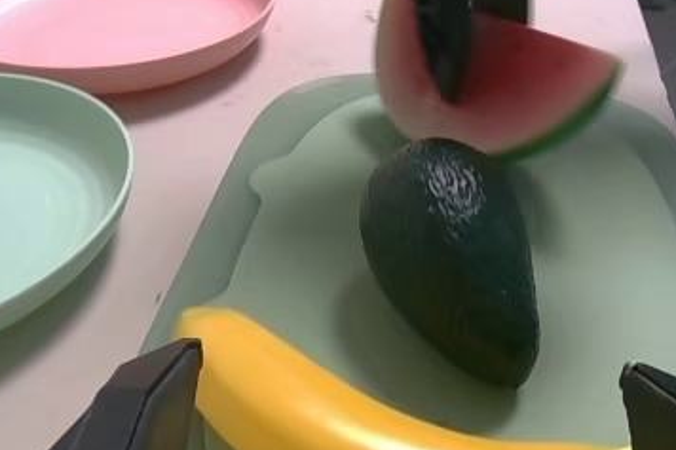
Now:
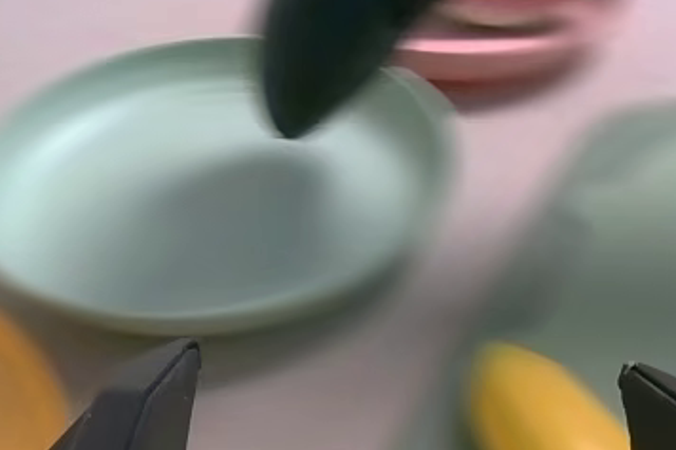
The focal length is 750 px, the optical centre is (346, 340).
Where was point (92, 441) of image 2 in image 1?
on the gripper
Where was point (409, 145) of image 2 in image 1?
[97, 151]
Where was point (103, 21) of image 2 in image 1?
out of view
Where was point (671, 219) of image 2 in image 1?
[340, 174]
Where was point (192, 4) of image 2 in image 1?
out of view
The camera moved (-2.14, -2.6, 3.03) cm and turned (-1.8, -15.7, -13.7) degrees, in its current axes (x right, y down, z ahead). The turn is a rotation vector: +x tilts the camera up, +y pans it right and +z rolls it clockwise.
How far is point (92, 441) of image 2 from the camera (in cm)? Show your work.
Match in image 1: it moves with the camera, so can't triangulate
Depth ≈ 9.2 cm
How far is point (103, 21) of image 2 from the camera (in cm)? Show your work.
Match in image 1: out of view, so can't triangulate
Depth ≈ 44.2 cm
